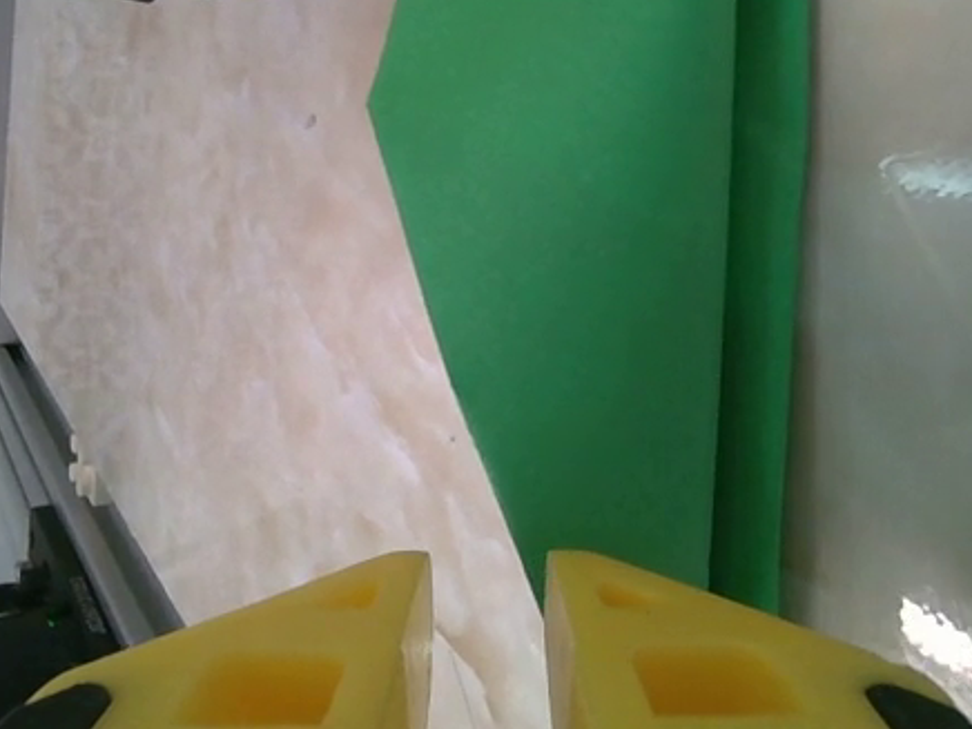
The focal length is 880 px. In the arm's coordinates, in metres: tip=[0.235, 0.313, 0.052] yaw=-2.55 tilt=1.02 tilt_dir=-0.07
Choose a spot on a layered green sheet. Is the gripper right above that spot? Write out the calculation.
Layered green sheet: at (571, 96)
Where the gripper would land: (701, 546)
Gap right in the image: about 0.007 m (measured in the arm's xy plane; from this camera angle, the point appears left of the landing spot)
Gap up in the image: about 0.054 m
Image right, in the arm's axes = (cos(yaw), sin(yaw)) = (cos(-2.55), sin(-2.55)) = (-0.830, -0.558)
Image up, in the arm's axes = (-sin(yaw), cos(yaw)) = (0.558, -0.830)
Move = gap right * image right + gap up * image up = 0.007 * (-0.830, -0.558) + 0.054 * (0.558, -0.830) = (0.024, -0.049) m
Target = tip + move = (0.235, 0.313) + (0.024, -0.049) = (0.259, 0.264) m
Length of the move = sqrt(0.024^2 + (-0.049)^2) = 0.055 m
Lined up (within 0.02 m)? 0.055 >= 0.02, so no
